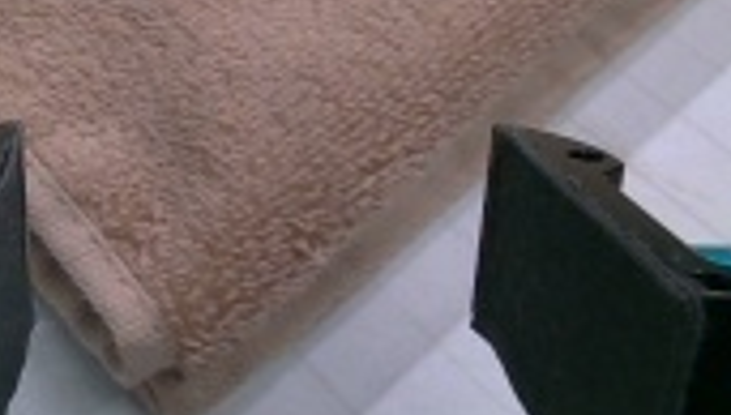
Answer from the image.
Operator: How far does point <32, 173> lie from the point of view of this shot? Tell me briefly.
Robot: That's 0.126 meters.
Operator: Estimate the distance from the camera to point <698, 310>. Tell me briefly.
Robot: Approximately 0.075 meters.
Operator: Tell me the distance between the camera and point <74, 288>. Tell me briefly.
Robot: Close to 0.126 meters.
Operator: Work out which of point <10, 361> and point <207, 400> is closer to the camera. Tell me briefly.
Robot: Point <10, 361> is in front.
Operator: What's the z-distance of point <258, 44> from the camera? Tell me briefly.
Robot: Somewhere near 0.148 meters.
Operator: Can you measure point <356, 40> to point <10, 361>? Tell me briefly.
Robot: It's about 0.086 meters.
Operator: Find the distance between point <356, 40> and the camera. Tell me briefly.
Robot: It's 0.154 meters away.
